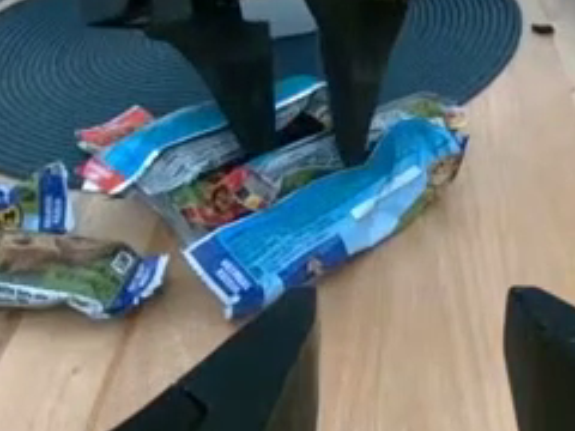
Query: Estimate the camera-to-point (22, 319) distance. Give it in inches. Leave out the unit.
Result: 12.0
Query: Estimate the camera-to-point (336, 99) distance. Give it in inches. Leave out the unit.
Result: 11.9
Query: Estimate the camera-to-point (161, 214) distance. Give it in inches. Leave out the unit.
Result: 13.2
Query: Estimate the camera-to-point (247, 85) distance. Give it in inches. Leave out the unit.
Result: 12.8
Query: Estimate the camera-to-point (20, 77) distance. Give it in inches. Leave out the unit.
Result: 19.1
